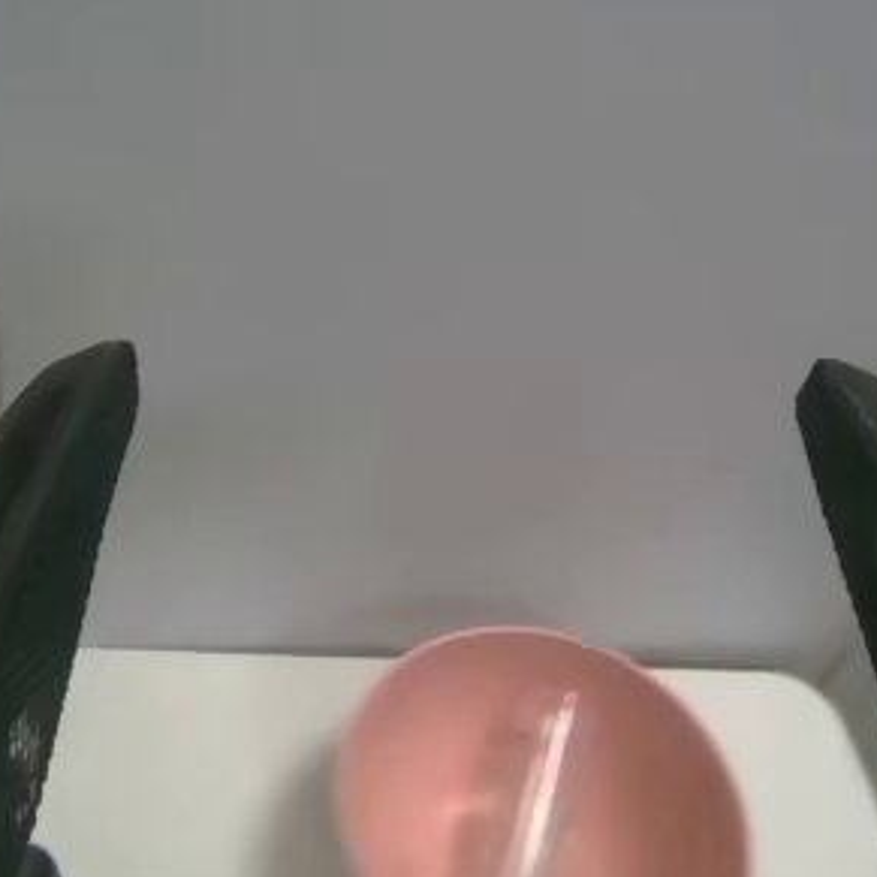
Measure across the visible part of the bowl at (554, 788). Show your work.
True span ≈ 14.5 cm
Opposite edges: (335, 782), (736, 793)
Apparent span = sqrt((736 - 335)^2 + (793 - 782)^2) = 401 px
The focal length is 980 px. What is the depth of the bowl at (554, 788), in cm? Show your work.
Distance = focal length * true span / apparent span = 980 * 14.5 / 401 = 35.4 cm
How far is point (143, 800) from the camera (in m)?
0.394
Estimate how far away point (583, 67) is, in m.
0.283
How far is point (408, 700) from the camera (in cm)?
37.9
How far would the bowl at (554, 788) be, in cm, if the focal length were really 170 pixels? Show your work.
Distance = focal length * true span / apparent span = 170 * 14.5 / 401 = 6.1 cm
